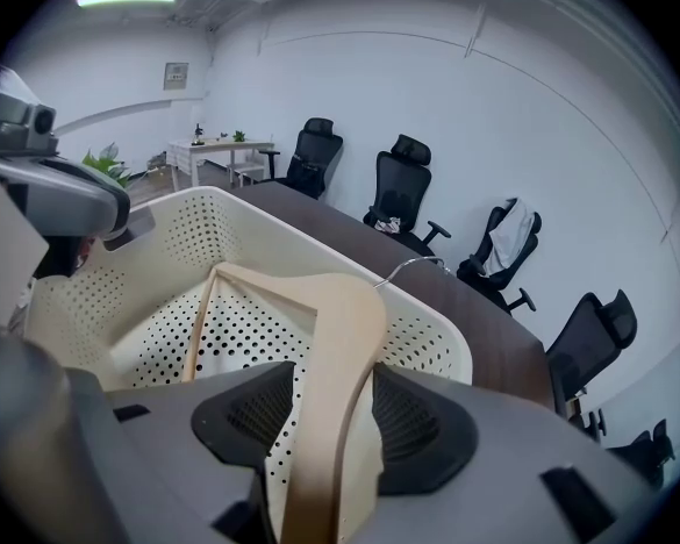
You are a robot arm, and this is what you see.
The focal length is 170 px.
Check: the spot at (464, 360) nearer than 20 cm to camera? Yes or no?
yes
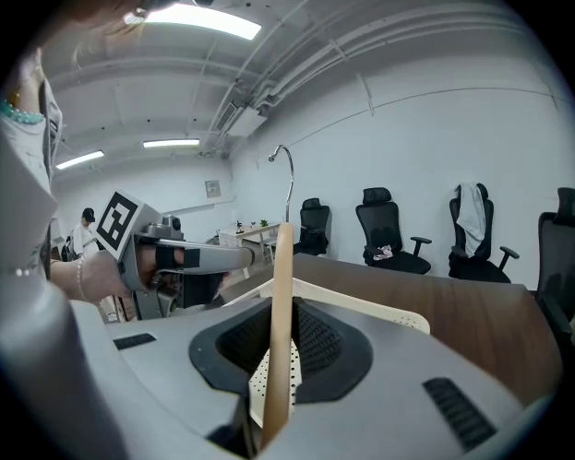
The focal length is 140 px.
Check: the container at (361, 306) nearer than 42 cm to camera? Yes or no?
yes
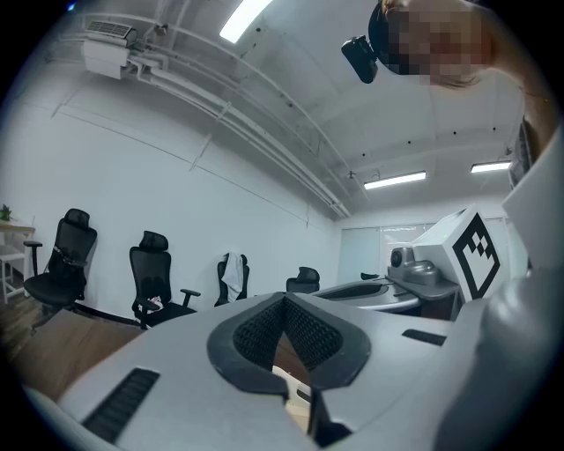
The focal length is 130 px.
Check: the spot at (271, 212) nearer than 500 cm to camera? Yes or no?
yes
